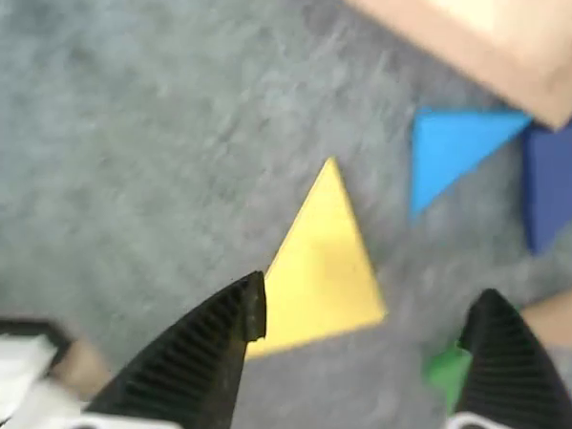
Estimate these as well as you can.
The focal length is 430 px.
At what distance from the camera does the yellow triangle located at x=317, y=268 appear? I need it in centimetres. 17 centimetres
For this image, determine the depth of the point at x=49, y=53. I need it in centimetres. 14 centimetres
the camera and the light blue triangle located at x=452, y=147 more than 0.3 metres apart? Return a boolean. false
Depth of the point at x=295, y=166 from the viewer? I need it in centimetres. 15 centimetres
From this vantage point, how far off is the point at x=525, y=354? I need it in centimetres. 9 centimetres
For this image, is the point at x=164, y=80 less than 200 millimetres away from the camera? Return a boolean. true
